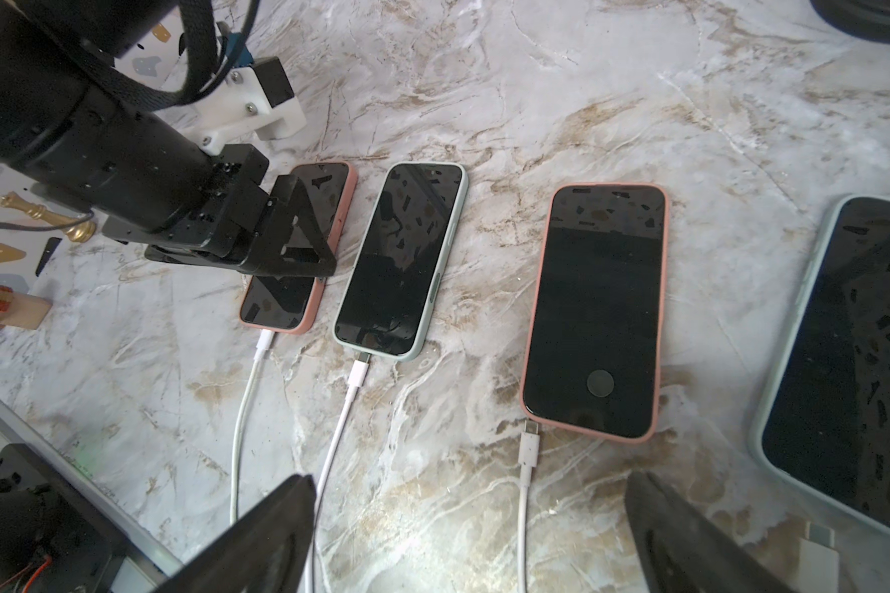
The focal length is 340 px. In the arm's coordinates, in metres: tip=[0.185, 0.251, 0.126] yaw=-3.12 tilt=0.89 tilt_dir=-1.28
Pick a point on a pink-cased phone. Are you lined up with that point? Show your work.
Pink-cased phone: at (560, 424)
Spot straight below the gripper: (535, 468)
Offset right in the picture: about 0.015 m
Offset up in the picture: about 0.021 m
Picture right, in the arm's axes = (cos(yaw), sin(yaw)) = (cos(-3.12), sin(-3.12)) = (-1.000, -0.022)
Picture up, in the arm's axes = (-sin(yaw), cos(yaw)) = (0.022, -1.000)
Move = offset right * picture right + offset up * picture up = 0.015 * (-1.000, -0.022) + 0.021 * (0.022, -1.000) = (-0.015, -0.021) m
Goal = tip + move = (0.185, 0.251) + (-0.015, -0.021) = (0.170, 0.230) m
Length of the move = sqrt((-0.015)^2 + (-0.021)^2) = 0.026 m
Lined up (within 0.02 m)? 0.026 >= 0.02, so no
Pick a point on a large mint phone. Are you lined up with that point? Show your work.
Large mint phone: at (858, 429)
Spot straight below the gripper: (535, 468)
Offset right in the picture: about 0.146 m
Offset up in the picture: about 0.018 m
Picture right, in the arm's axes = (cos(yaw), sin(yaw)) = (cos(-3.12), sin(-3.12)) = (-1.000, -0.022)
Picture up, in the arm's axes = (-sin(yaw), cos(yaw)) = (0.022, -1.000)
Move = offset right * picture right + offset up * picture up = 0.146 * (-1.000, -0.022) + 0.018 * (0.022, -1.000) = (-0.146, -0.021) m
Goal = tip + move = (0.185, 0.251) + (-0.146, -0.021) = (0.039, 0.230) m
Length of the move = sqrt((-0.146)^2 + (-0.021)^2) = 0.148 m
Lined up (within 0.02 m)? 0.148 >= 0.02, so no
